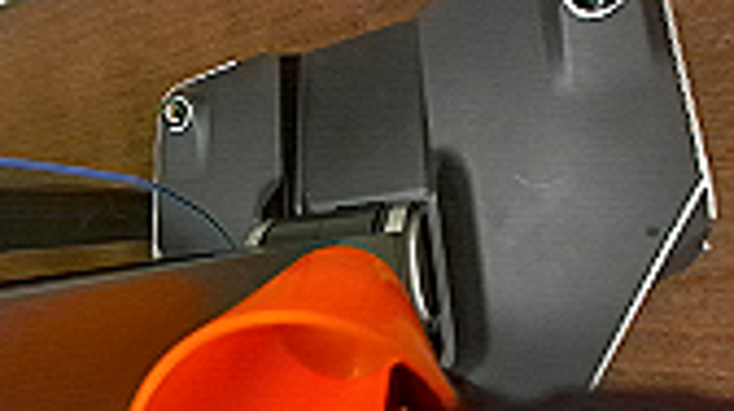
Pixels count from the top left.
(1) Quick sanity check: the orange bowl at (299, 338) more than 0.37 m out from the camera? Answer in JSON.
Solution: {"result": false}
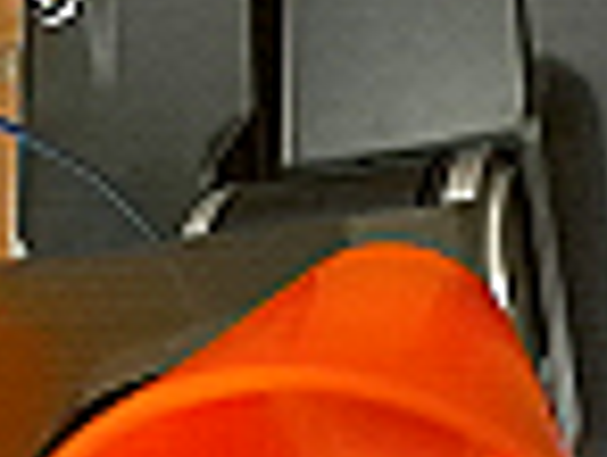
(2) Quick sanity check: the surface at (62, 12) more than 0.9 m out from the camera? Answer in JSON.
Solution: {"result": false}
